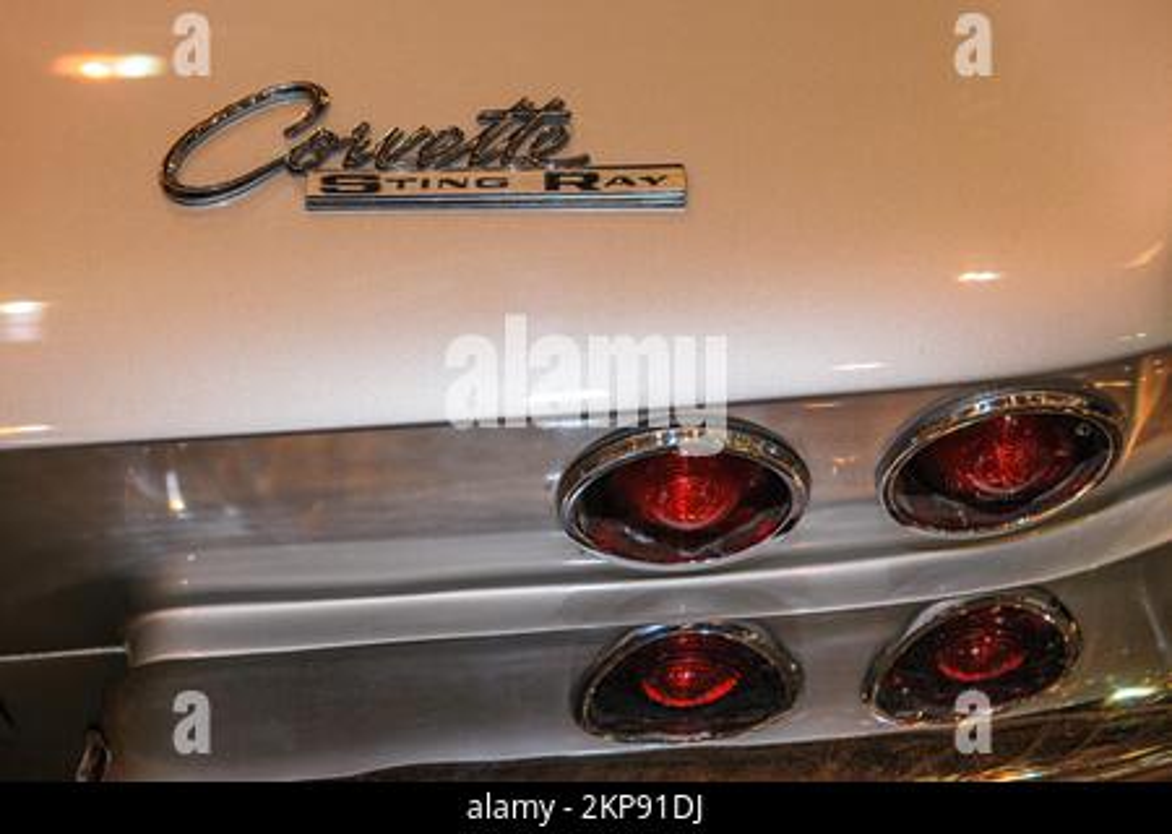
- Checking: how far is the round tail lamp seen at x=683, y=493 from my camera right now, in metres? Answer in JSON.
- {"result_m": 1.125}
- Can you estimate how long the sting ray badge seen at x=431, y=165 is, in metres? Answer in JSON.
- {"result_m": 0.250}
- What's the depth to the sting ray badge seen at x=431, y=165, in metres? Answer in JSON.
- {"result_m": 1.125}
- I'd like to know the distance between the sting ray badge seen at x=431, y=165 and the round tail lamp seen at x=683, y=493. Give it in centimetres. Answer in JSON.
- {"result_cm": 20.1}
